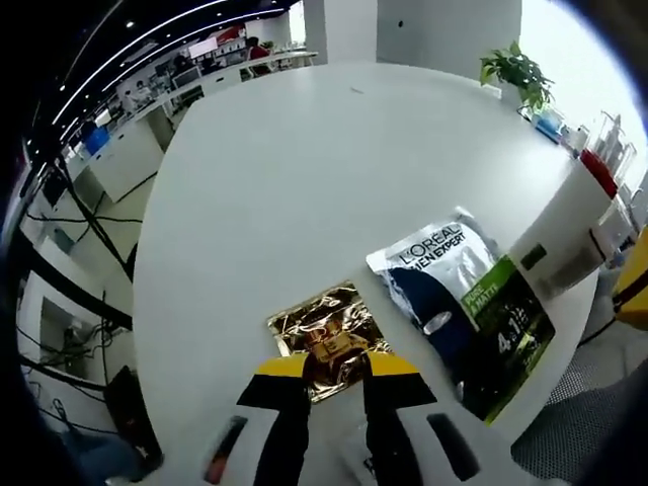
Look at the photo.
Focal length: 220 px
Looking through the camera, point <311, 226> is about 174 mm away.
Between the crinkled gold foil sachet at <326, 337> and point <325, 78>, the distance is 681 mm.
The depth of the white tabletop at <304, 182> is 203 mm.
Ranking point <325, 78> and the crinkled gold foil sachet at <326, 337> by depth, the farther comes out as point <325, 78>.
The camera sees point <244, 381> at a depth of 112 mm.
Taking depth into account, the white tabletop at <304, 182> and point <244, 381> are 181 mm apart.
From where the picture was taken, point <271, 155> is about 237 mm away.
